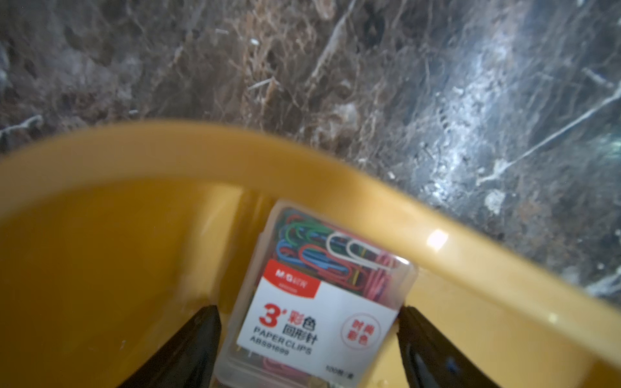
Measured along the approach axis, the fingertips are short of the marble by 2.5 centimeters.
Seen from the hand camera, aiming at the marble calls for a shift up.
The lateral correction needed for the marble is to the right.
